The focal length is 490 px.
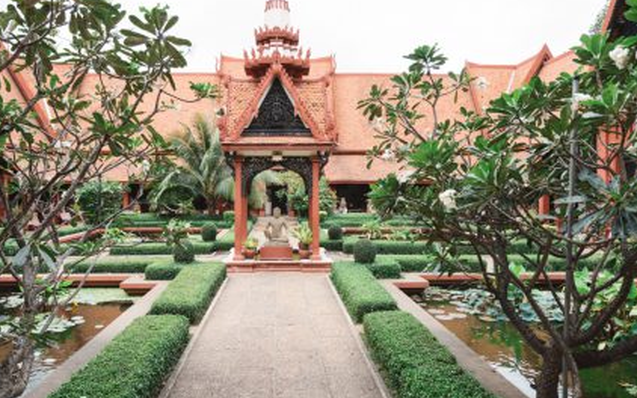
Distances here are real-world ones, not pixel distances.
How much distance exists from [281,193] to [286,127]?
15.4m

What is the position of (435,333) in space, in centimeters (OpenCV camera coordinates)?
(162, 189, 733)

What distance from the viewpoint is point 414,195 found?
4.48 meters

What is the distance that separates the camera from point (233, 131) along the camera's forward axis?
12156 mm

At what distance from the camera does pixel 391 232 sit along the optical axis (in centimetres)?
1566

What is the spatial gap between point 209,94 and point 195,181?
655 inches

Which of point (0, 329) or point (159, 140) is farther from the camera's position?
point (159, 140)

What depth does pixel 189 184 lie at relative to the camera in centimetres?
2145

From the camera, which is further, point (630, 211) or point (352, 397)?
point (352, 397)

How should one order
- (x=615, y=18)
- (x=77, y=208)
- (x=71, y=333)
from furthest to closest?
(x=615, y=18)
(x=71, y=333)
(x=77, y=208)

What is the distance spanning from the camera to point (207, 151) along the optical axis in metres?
21.5

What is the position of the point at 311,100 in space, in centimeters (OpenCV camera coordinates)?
(-23, -282, 1375)

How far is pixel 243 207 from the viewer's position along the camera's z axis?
1276cm

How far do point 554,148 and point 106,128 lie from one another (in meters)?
3.09

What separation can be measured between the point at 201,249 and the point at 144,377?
10589mm

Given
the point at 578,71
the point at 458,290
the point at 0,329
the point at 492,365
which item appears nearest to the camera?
the point at 0,329

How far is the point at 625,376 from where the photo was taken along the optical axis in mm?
6491

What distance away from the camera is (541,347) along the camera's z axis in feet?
13.1

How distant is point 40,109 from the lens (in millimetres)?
20012

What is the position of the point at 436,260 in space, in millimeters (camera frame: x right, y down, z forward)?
(1114, 571, 4901)

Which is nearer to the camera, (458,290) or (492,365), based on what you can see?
(492,365)

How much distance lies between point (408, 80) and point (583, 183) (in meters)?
3.53

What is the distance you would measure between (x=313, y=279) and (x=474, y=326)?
4010 mm
